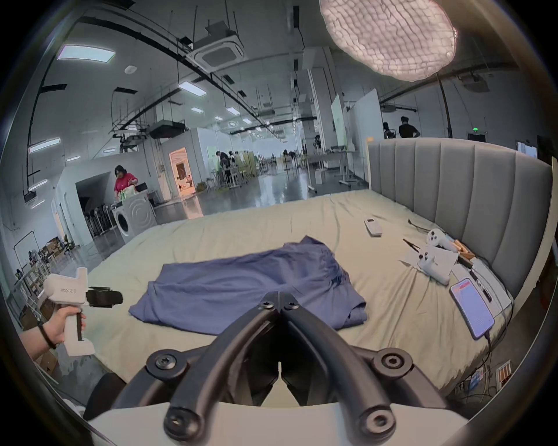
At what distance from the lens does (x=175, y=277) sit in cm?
49.0

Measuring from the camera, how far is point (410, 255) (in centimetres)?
39.5

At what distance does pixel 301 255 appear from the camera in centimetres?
48.0

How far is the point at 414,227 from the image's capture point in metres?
0.516

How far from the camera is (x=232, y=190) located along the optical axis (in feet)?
17.377

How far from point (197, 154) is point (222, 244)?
725.3 cm

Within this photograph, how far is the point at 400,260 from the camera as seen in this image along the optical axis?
39.4 cm

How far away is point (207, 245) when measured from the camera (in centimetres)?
70.8

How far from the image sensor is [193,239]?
0.805 metres

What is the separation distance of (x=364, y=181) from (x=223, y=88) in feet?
19.350

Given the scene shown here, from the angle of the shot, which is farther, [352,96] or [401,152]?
[352,96]

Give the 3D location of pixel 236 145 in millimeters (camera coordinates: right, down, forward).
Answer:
(-1940, -3567, 6840)

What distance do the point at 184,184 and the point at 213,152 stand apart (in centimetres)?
202.1

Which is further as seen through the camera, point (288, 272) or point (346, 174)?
point (346, 174)

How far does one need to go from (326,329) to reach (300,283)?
352 mm

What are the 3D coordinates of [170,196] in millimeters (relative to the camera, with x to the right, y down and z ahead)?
(-5303, -1292, 6888)

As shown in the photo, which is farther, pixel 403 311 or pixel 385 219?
pixel 385 219

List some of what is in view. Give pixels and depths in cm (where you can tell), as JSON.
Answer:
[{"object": "phone", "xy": [470, 307]}, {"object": "remote control", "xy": [373, 226], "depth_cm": 58.8}]
